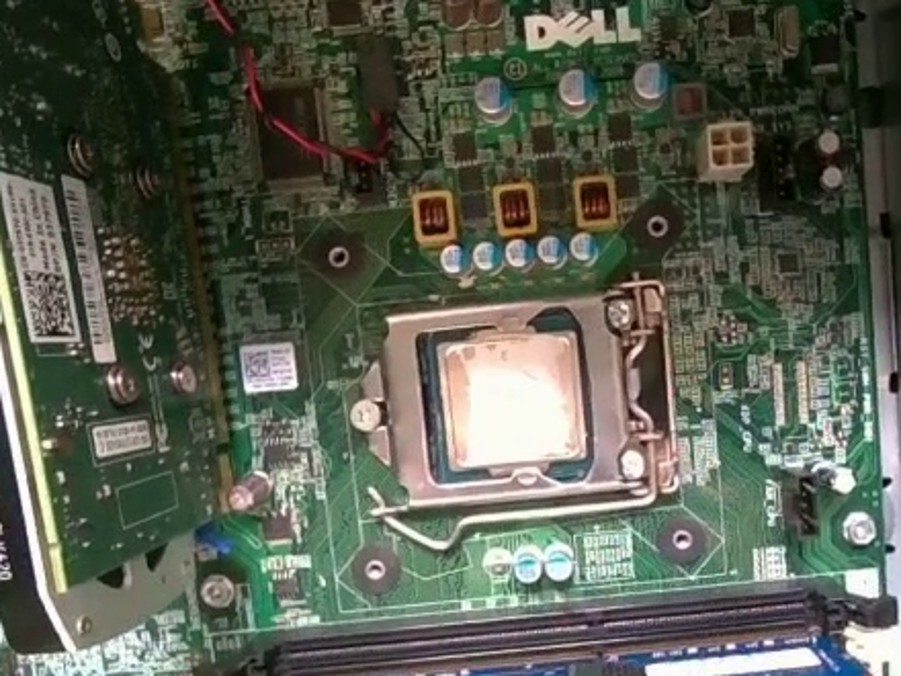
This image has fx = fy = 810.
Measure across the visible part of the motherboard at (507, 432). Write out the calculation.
Actual span ~ 17.7 cm
Edges: (25, 432), (875, 432)
Apparent span = 875 - 25 = 850 px
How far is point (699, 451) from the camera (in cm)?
19.6
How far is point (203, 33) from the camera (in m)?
0.185
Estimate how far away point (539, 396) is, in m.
0.189
